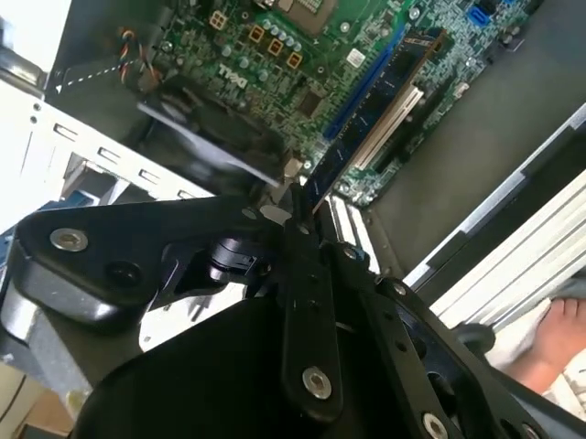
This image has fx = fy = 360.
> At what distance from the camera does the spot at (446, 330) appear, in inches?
4.0 inches
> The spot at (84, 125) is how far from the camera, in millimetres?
177 millimetres
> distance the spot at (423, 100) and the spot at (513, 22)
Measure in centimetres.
9.1 centimetres
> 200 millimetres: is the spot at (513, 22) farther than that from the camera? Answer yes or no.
yes
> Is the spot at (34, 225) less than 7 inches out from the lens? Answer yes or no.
yes
